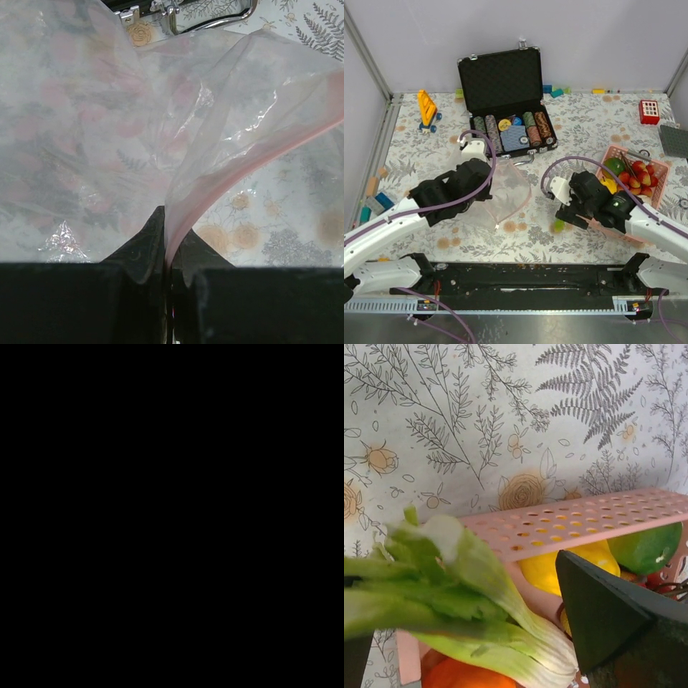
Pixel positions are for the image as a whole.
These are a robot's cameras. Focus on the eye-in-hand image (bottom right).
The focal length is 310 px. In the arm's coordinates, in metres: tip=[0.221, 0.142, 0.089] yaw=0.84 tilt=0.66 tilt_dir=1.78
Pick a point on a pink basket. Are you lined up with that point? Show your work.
Pink basket: at (596, 516)
Going straight down, the gripper lands at: (422, 506)
Gap right in the picture ≈ 0.117 m
Gap up in the picture ≈ -0.009 m
Picture right, in the arm's axes = (cos(yaw), sin(yaw)) = (cos(0.84), sin(0.84)) = (0.667, 0.745)
Picture up, in the arm's axes = (-sin(yaw), cos(yaw)) = (-0.745, 0.667)
Move = gap right × picture right + gap up × picture up = 0.117 × (0.667, 0.745) + (-0.009) × (-0.745, 0.667) = (0.085, 0.081) m
Target = tip + move = (0.221, 0.142) + (0.085, 0.081) = (0.306, 0.223) m
Length of the move = √(0.085² + 0.081²) = 0.117 m
Lined up (within 0.02 m)? 0.117 ≥ 0.02, so no
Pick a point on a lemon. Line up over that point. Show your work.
Lemon: at (543, 573)
Going straight down, the gripper lands at: (422, 506)
Gap right in the picture ≈ 0.077 m
Gap up in the picture ≈ -0.050 m
Picture right, in the arm's axes = (cos(yaw), sin(yaw)) = (cos(0.84), sin(0.84)) = (0.667, 0.745)
Picture up, in the arm's axes = (-sin(yaw), cos(yaw)) = (-0.745, 0.667)
Move = gap right × picture right + gap up × picture up = 0.077 × (0.667, 0.745) + (-0.050) × (-0.745, 0.667) = (0.089, 0.024) m
Target = tip + move = (0.221, 0.142) + (0.089, 0.024) = (0.310, 0.166) m
Length of the move = √(0.089² + 0.024²) = 0.092 m
Lined up to begin with (within 0.02 m)? 0.092 ≥ 0.02, so no
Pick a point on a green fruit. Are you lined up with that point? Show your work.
Green fruit: at (643, 548)
Going straight down, the gripper lands at: (422, 506)
Gap right in the picture ≈ 0.176 m
Gap up in the picture ≈ -0.048 m
Picture right, in the arm's axes = (cos(yaw), sin(yaw)) = (cos(0.84), sin(0.84)) = (0.667, 0.745)
Picture up, in the arm's axes = (-sin(yaw), cos(yaw)) = (-0.745, 0.667)
Move = gap right × picture right + gap up × picture up = 0.176 × (0.667, 0.745) + (-0.048) × (-0.745, 0.667) = (0.153, 0.099) m
Target = tip + move = (0.221, 0.142) + (0.153, 0.099) = (0.374, 0.241) m
Length of the move = √(0.153² + 0.099²) = 0.182 m
Lined up (within 0.02 m)? 0.182 ≥ 0.02, so no
